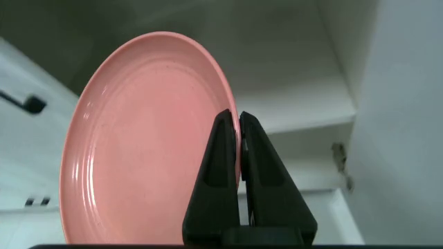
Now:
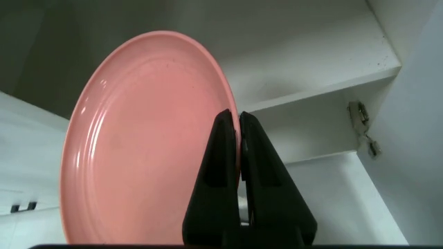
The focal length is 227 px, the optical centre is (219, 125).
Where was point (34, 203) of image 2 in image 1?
[48, 199]
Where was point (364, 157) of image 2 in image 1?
[345, 193]
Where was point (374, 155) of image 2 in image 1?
[349, 189]
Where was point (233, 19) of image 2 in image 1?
[244, 67]
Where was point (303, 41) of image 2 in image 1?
[292, 89]
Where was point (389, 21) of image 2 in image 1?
[350, 83]
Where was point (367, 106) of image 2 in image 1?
[345, 147]
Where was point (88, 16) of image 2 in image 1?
hidden
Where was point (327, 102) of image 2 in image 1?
[318, 142]
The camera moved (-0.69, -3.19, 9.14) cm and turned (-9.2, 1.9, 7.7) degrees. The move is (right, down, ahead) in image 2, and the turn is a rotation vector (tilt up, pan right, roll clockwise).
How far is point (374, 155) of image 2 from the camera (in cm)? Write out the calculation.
In image 1: (349, 189)
Lens distortion: small
Without the rotation = (349, 189) rotated by (9.2, -1.9, -7.7) degrees = (341, 134)
Disparity in x = 341 - 374 = -33 px
Pixels from centre = 341 - 219 = 122 px
Depth = (focal length * move right - pixels from centre * move ahead) / disparity = (227 * (-0.69) - 122 * 9.14) / (-33) = (-156.63 - 1115.08) / (-33) = -1271.71 / (-33) = 38.5 cm
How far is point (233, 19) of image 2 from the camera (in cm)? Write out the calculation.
In image 1: (244, 67)
Lens distortion: small
Without the rotation = (244, 67) rotated by (9.2, -1.9, -7.7) degrees = (227, 24)
Disparity in x = 227 - 233 = -6 px, too small to triangulate
Estimated depth: about 34.6 cm
